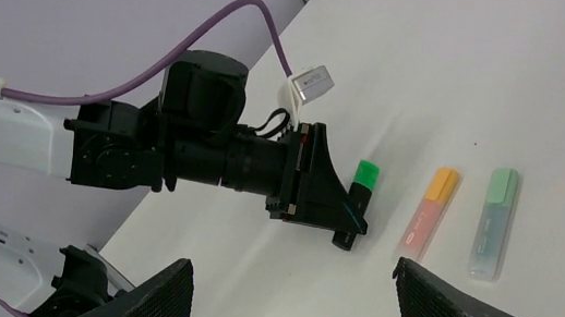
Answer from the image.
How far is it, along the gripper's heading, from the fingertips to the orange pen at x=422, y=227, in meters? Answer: 0.179 meters.
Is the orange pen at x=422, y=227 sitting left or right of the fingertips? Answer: Easy: right.
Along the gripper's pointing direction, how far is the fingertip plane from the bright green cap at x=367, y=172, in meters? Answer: 0.266 meters.
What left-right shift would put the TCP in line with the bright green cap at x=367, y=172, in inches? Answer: My estimate is 3.2 inches to the right.
